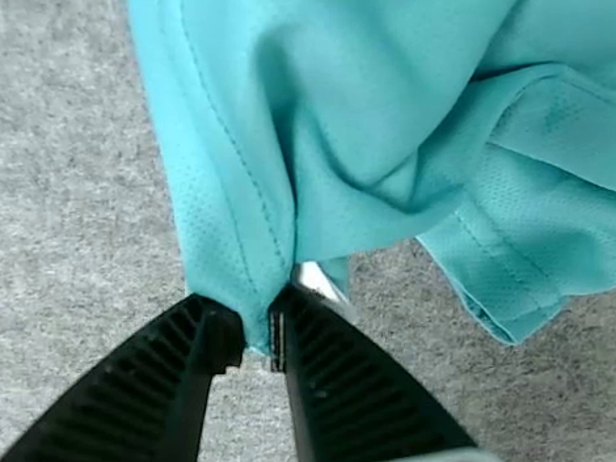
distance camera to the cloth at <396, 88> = 11.6 cm
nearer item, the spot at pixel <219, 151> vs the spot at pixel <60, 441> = the spot at pixel <60, 441>
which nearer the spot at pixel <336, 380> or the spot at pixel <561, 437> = the spot at pixel <336, 380>
